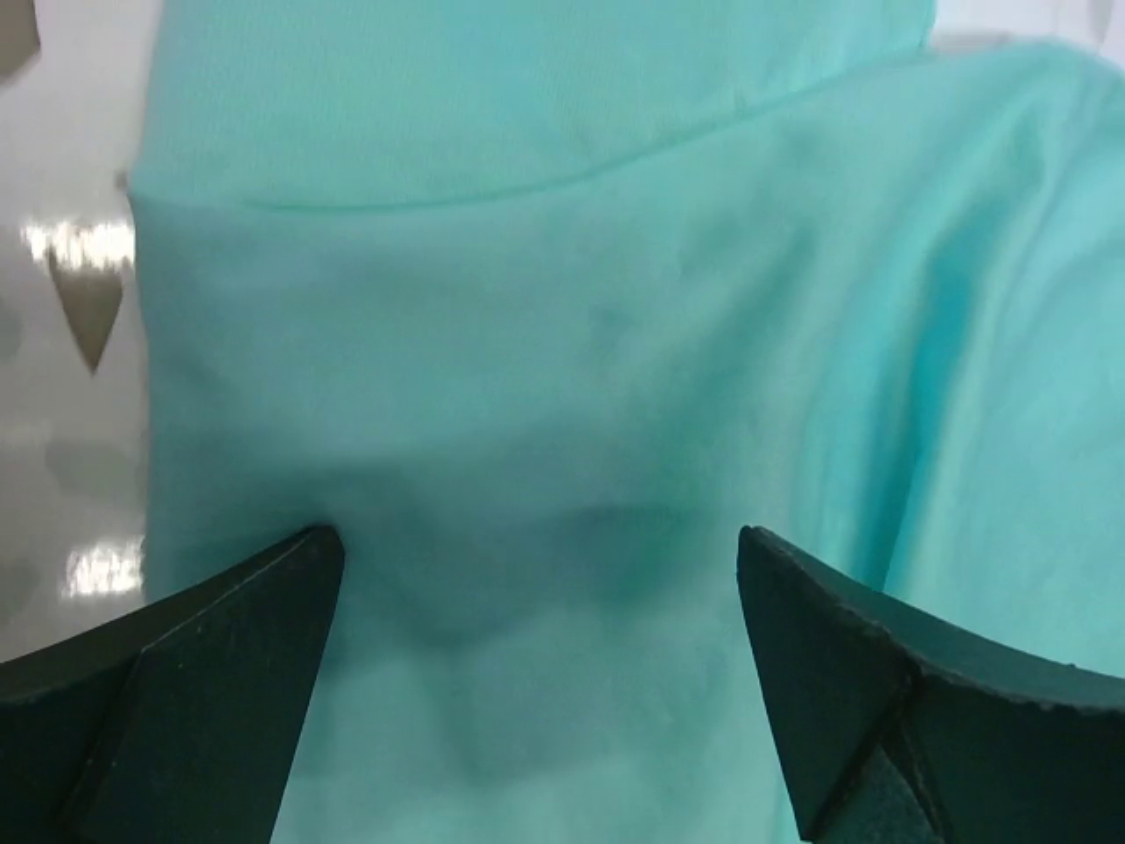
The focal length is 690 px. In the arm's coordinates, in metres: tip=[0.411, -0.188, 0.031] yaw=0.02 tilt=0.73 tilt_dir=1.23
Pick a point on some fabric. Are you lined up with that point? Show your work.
Fabric: at (818, 315)
Going straight down, the gripper lands at: (515, 516)
Gap right in the picture ≈ 0.083 m
Gap up in the picture ≈ 0.048 m
Picture right, in the arm's axes = (cos(yaw), sin(yaw)) = (cos(0.02), sin(0.02)) = (1.000, 0.020)
Picture up, in the arm's axes = (-sin(yaw), cos(yaw)) = (-0.020, 1.000)
Move = gap right * picture right + gap up * picture up = 0.083 * (1.000, 0.020) + 0.048 * (-0.020, 1.000) = (0.082, 0.050) m
Target = tip + move = (0.411, -0.188) + (0.082, 0.050) = (0.493, -0.138) m
Length of the move = sqrt(0.082^2 + 0.050^2) = 0.096 m
Lined up (within 0.02 m)? 0.096 >= 0.02, so no
